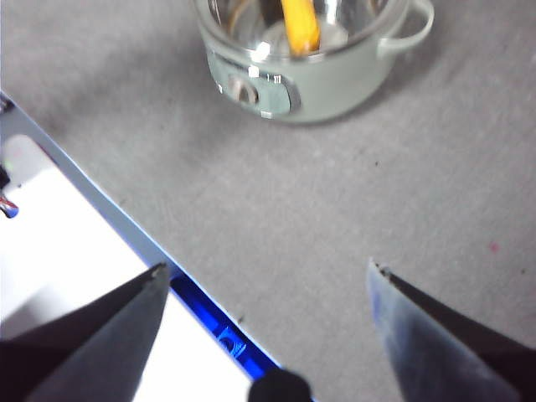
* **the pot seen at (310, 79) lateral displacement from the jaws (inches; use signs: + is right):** +1.5
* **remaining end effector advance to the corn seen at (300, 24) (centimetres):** 36.9
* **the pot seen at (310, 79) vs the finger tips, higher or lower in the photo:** higher
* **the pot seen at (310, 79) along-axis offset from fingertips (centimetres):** 29.7
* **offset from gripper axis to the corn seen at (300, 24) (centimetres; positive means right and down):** (+3.1, -10.3)
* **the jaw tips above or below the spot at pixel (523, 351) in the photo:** above
